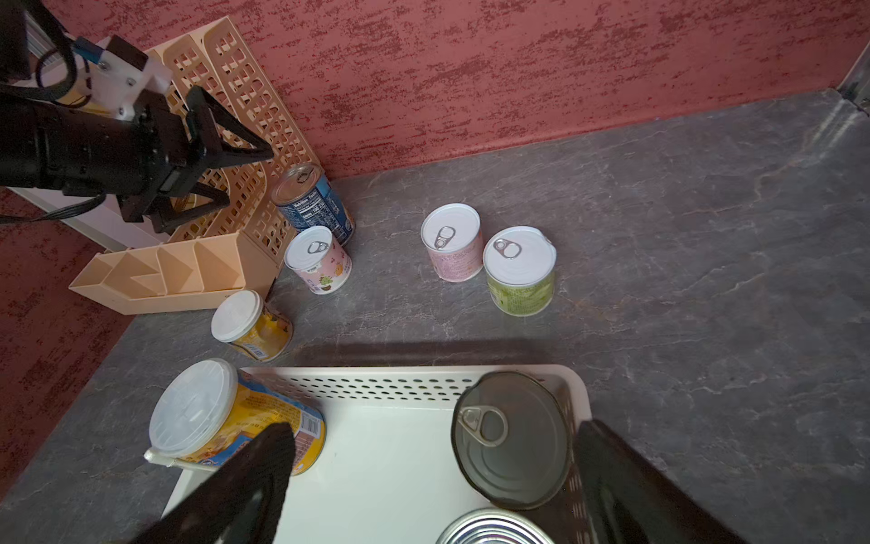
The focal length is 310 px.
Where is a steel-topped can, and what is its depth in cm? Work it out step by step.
Pixel: (306, 199)
Edge pixels: (293, 226), (334, 191)
Size in pixels = √((334 − 293)² + (226 − 191)²) = 54 px
Real size ≈ 7.7 cm
Distance from the camera = focal length × real size ÷ size in pixels = 310 × 7.7 ÷ 54 = 44.2 cm
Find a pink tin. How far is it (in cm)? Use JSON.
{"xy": [451, 236], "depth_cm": 37.3}
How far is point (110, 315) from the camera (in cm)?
58.3
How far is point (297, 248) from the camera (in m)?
0.445
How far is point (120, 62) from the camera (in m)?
0.266
